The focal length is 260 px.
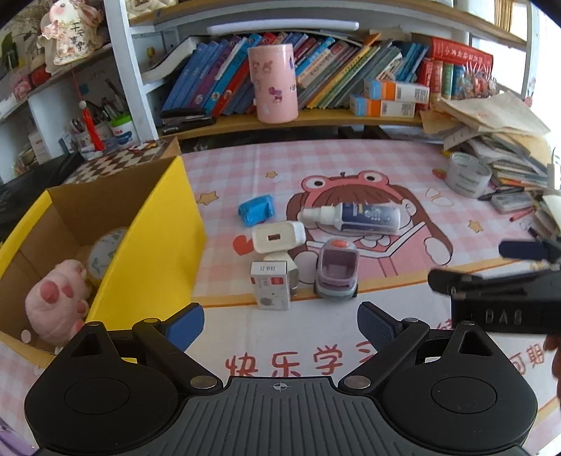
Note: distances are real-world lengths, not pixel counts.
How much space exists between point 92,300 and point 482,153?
25.04 inches

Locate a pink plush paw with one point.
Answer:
(59,301)

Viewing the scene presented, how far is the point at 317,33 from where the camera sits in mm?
410

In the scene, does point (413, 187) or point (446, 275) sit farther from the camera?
point (413, 187)

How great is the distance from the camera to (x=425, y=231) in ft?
0.98

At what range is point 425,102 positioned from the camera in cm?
45.7

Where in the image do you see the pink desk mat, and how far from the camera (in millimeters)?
[350, 164], 421 millimeters

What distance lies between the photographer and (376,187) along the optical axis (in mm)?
370

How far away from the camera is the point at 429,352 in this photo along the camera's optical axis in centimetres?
8.1

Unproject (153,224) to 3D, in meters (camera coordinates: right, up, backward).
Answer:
(-0.102, 0.014, -0.189)

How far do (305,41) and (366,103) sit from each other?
18.6cm

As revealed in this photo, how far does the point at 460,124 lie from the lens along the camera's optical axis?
39.1 centimetres

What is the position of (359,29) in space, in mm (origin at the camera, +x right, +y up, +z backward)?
(172, 470, -420)

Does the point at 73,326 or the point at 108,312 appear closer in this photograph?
the point at 108,312

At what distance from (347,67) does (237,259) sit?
0.47 meters

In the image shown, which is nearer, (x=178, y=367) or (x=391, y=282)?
(x=178, y=367)

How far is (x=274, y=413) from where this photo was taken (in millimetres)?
49

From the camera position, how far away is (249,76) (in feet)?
1.57

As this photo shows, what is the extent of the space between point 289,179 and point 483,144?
37.1 centimetres

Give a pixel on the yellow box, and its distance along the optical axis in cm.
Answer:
(154,239), 19.0 cm
